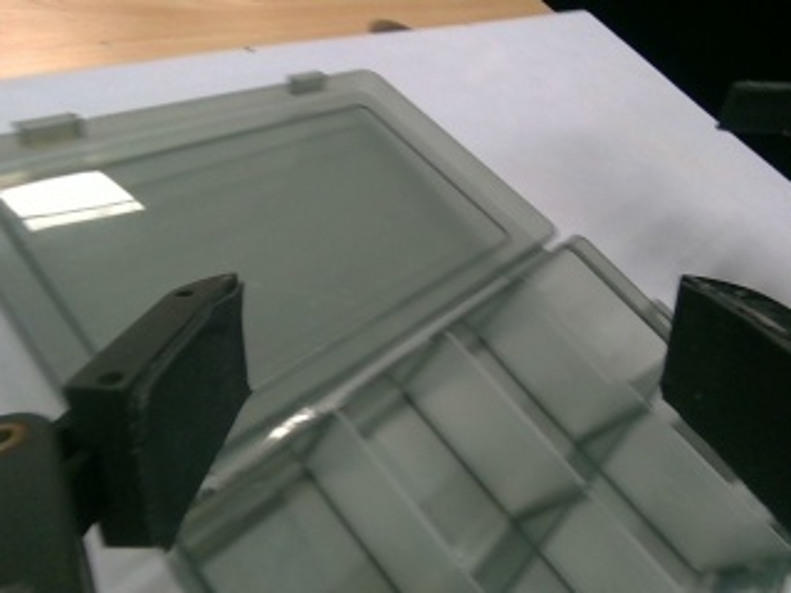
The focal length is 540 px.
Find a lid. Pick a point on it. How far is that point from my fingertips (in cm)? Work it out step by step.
Where the fingertips would meet: at (445, 332), depth ≈ 11.4 cm
Lid: at (297, 184), depth ≈ 24.9 cm
Forward = object depth − fingertip depth = 24.9 − 11.4 = 13.5 cm
Right of the fingertips ≈ -5.7 cm
Down from the fingertips ≈ -6.0 cm
Distance = √(forward² + right² + down²) = √(13.5² + (-5.7)² + (-6.0)²) = 15.8 cm
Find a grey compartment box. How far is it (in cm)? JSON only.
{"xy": [461, 455], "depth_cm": 19.6}
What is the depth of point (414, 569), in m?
0.150
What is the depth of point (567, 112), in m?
0.397
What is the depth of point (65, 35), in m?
0.277
